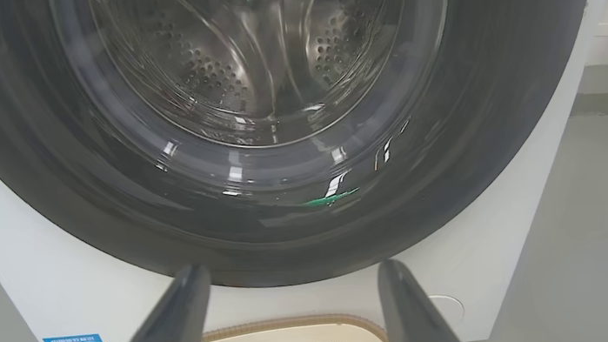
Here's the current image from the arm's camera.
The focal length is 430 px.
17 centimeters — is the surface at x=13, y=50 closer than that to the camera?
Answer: no
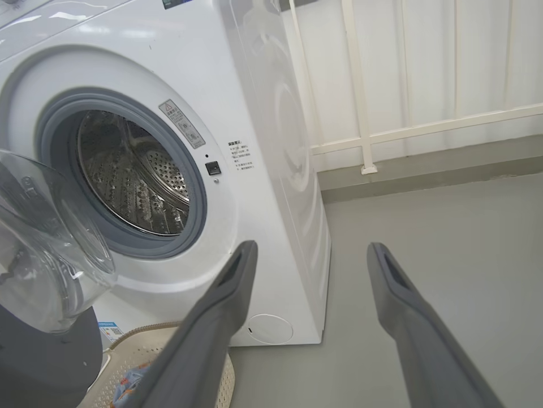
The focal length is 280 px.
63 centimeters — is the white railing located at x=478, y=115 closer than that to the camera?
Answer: no
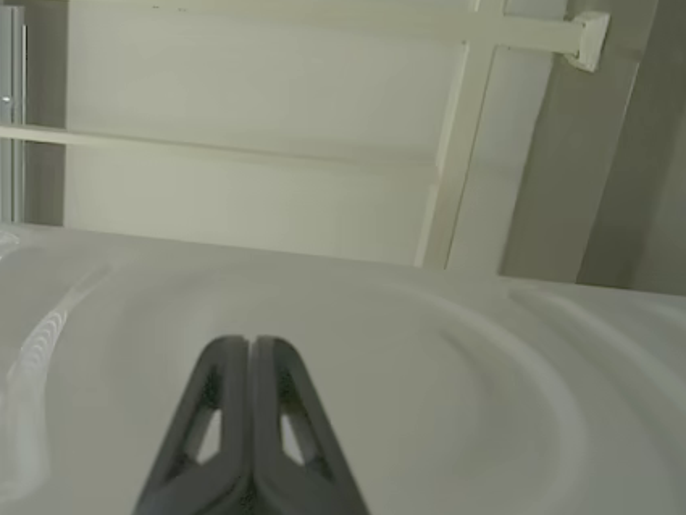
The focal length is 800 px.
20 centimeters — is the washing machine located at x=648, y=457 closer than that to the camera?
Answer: no
